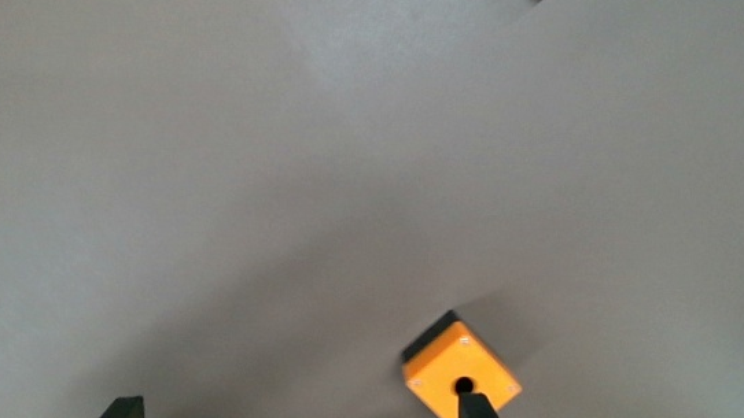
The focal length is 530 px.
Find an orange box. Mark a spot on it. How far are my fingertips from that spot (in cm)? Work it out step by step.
Where the fingertips would meet: pixel (301, 404), depth ≈ 16.4 cm
Orange box: pixel (448, 361), depth ≈ 47.7 cm
Forward = object depth - fingertip depth = 47.7 - 16.4 = 31.3 cm
Right of the fingertips ≈ 11.1 cm
Down from the fingertips ≈ 7.5 cm
Straight-line distance = sqrt(forward^2 + right^2 + down^2) = sqrt(31.3^2 + 11.1^2 + 7.5^2) = 34.0 cm
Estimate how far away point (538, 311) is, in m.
0.53
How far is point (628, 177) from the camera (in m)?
0.50
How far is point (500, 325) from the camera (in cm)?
53.7
